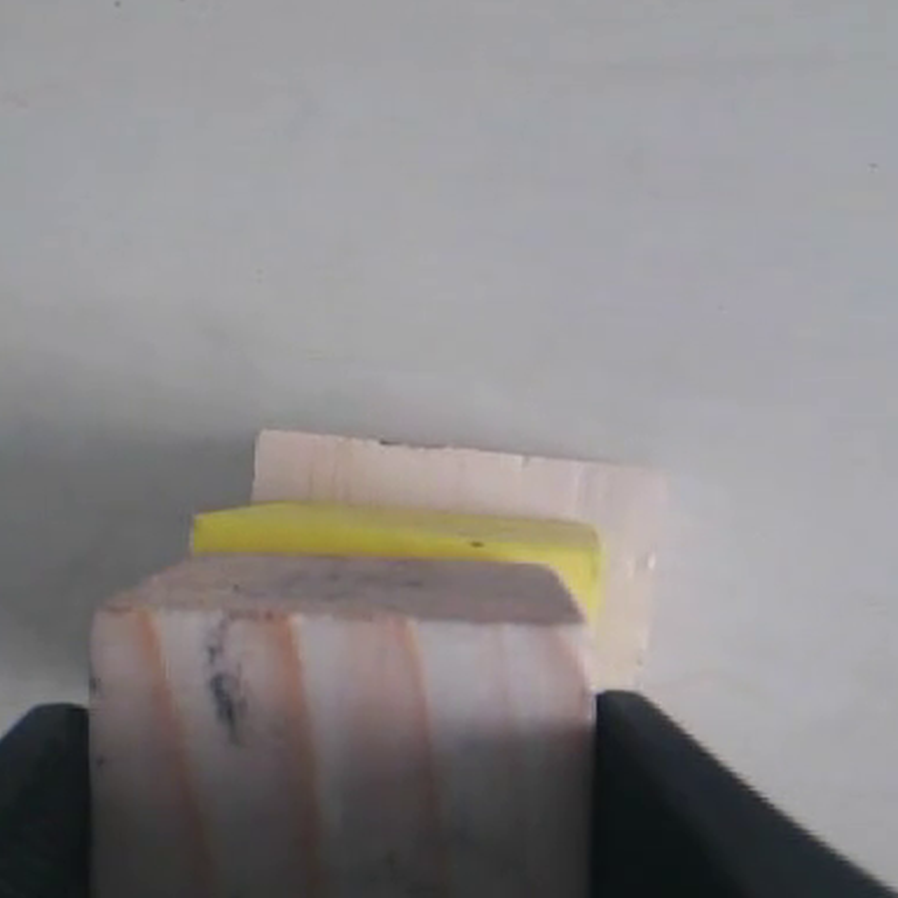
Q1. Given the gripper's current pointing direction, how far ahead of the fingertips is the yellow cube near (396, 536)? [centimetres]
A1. 5.4 cm

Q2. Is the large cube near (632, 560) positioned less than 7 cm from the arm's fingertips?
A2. no

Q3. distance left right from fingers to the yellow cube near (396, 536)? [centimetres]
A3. 1.0 cm to the right

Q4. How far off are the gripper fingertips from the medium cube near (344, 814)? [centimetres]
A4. 1.0 cm

